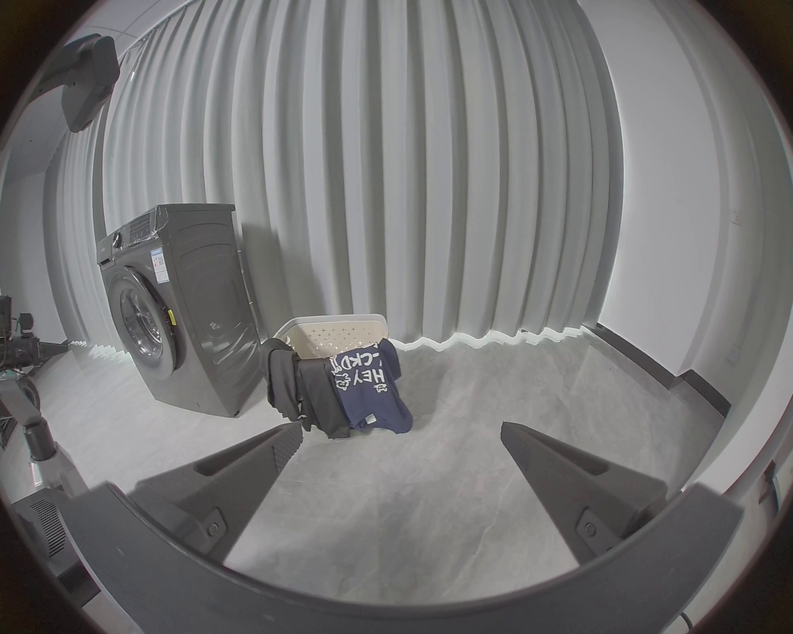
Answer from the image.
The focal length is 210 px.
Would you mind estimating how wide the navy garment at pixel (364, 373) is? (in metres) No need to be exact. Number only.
0.17
